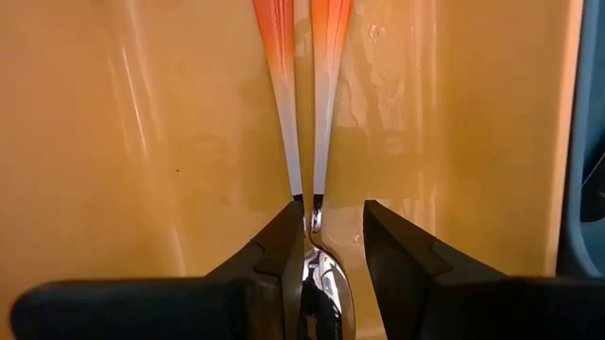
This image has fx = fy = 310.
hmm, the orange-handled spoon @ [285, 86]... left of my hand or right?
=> Aligning the TCP with the orange-handled spoon @ [285, 86] requires a shift to the left.
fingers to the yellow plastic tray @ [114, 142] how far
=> From the fingertips, the distance to the yellow plastic tray @ [114, 142] comes to 0.079m.
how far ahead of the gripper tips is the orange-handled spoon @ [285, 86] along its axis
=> To be level with the orange-handled spoon @ [285, 86], the gripper must still advance 0.020m.
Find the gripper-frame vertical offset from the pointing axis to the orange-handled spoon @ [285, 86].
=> On the wrist cam picture, the orange-handled spoon @ [285, 86] is away from where the fingers aim, vertically, by 0.045m up.
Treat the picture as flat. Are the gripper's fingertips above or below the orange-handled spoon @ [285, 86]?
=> In the picture, the gripper's fingertips are below the orange-handled spoon @ [285, 86].
